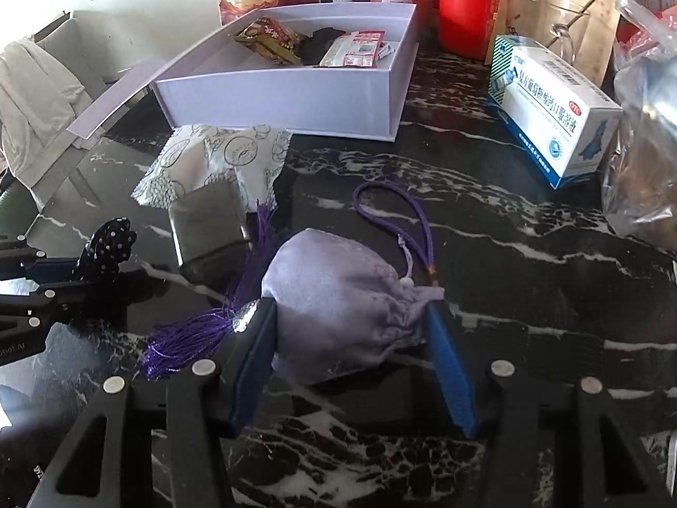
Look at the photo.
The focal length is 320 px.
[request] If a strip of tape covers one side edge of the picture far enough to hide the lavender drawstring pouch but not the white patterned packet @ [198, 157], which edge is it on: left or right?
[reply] Right
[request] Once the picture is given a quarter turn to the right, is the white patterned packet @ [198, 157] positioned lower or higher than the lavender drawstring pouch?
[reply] Higher
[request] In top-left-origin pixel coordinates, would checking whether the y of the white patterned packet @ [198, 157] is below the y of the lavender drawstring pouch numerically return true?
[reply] Yes
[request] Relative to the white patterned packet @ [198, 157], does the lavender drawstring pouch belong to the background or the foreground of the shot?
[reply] The foreground
